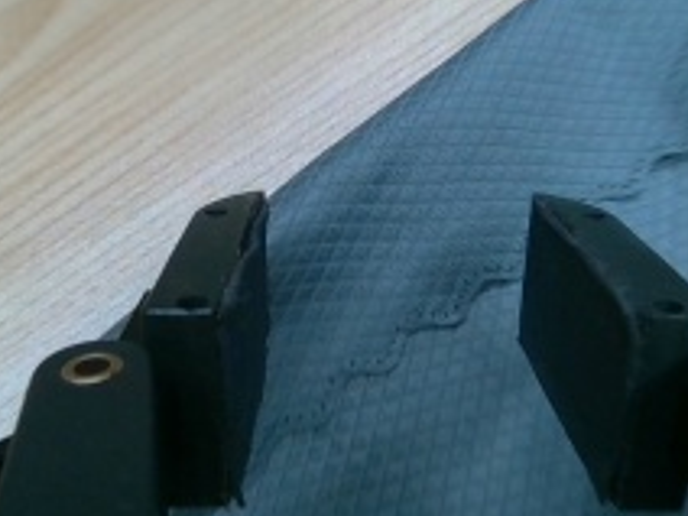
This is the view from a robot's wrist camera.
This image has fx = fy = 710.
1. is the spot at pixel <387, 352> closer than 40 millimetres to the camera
No
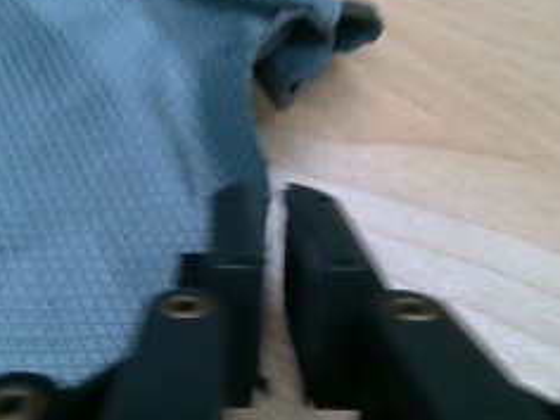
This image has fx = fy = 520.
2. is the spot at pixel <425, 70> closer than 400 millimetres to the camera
Yes
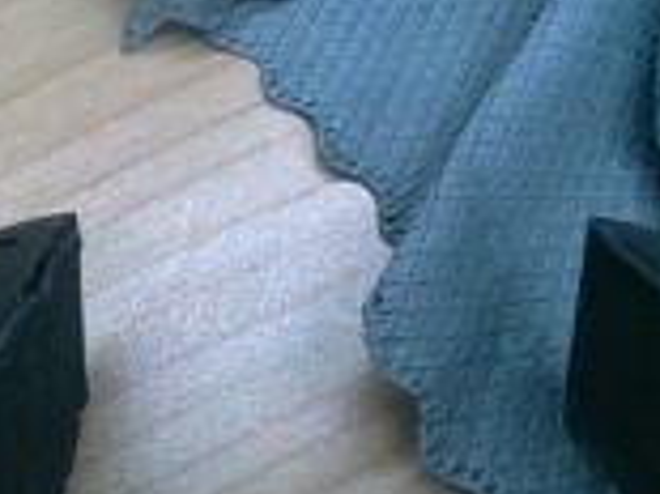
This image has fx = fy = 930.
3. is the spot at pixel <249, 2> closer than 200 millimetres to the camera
Yes
